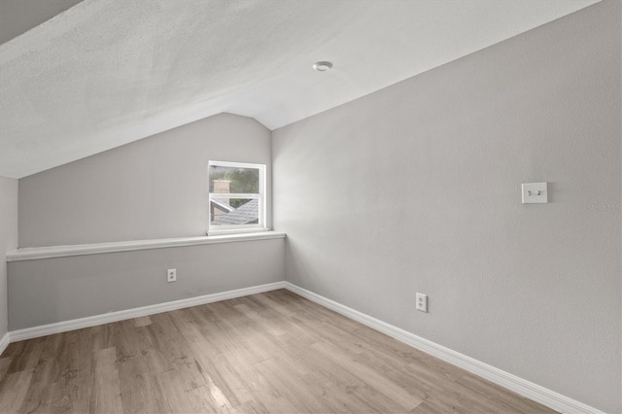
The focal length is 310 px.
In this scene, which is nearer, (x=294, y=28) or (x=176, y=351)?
(x=294, y=28)

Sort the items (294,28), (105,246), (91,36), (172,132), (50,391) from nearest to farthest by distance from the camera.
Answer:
(91,36) < (294,28) < (50,391) < (105,246) < (172,132)

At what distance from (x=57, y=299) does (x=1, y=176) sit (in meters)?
1.11

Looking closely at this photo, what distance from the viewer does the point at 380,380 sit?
199 cm

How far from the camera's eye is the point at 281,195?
4062mm

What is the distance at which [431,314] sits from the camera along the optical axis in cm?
232

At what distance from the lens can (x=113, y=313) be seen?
2943mm

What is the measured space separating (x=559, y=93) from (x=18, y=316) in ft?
13.7

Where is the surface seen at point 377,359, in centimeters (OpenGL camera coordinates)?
(48, -110, -225)

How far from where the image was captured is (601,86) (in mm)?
1550

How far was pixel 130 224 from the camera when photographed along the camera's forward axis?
10.8 feet

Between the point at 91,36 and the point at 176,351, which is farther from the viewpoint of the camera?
the point at 176,351

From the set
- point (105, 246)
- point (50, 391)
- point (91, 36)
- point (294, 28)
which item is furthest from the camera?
point (105, 246)

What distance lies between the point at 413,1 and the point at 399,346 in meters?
2.31

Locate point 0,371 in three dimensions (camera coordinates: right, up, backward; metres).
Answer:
(-2.09, -1.11, -2.09)

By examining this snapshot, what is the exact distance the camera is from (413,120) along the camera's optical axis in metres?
2.42

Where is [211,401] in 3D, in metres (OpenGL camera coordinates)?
(-0.58, -1.13, -1.80)

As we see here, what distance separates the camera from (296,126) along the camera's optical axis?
3.72m

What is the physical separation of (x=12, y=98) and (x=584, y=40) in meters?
2.47

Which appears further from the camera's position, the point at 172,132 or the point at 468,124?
the point at 172,132

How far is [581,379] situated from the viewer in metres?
1.63

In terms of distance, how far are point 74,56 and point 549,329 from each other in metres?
2.43

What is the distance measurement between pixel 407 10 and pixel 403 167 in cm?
114
